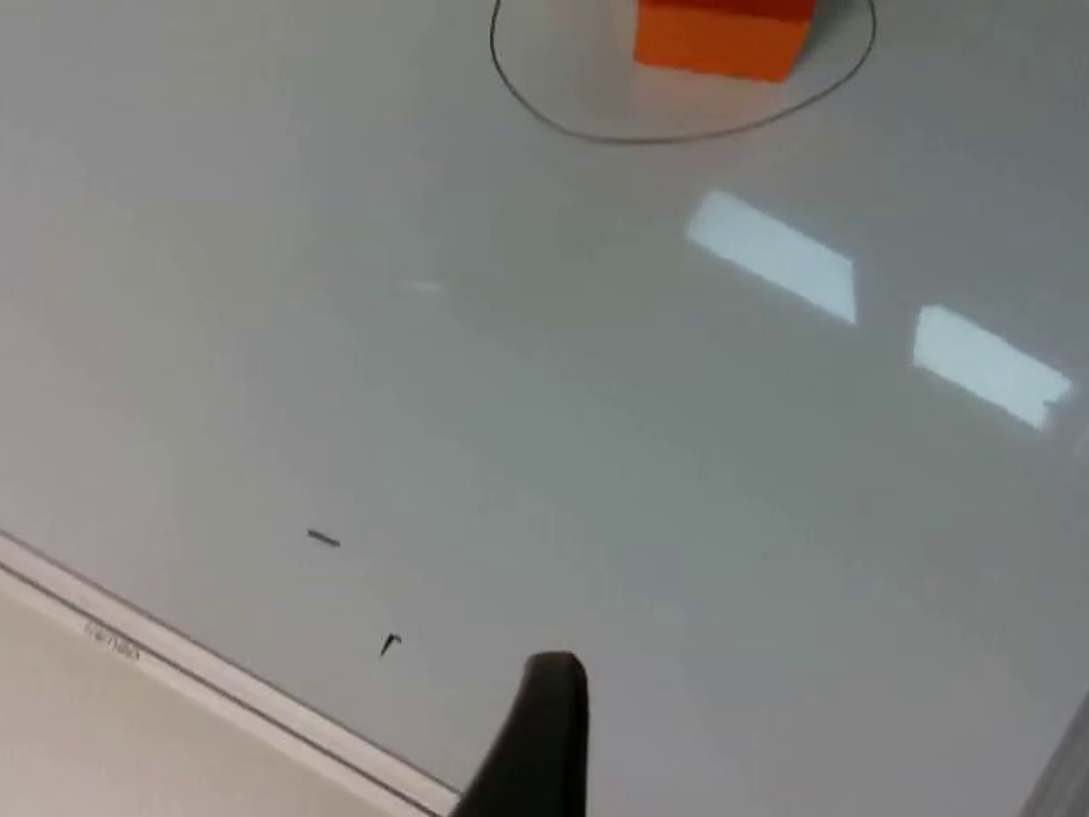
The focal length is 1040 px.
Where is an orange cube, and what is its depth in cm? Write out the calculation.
Pixel: (722, 34)
Endpoints: (635, 41), (803, 41)
Size in pixels = 803 - 635 = 168 px
True size: about 5.5 cm
Distance from the camera = focal length * true size / size in pixels = 1040 * 5.5 / 168 = 34.0 cm
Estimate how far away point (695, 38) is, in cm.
34.4
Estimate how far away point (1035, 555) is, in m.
0.342
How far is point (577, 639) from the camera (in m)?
0.354
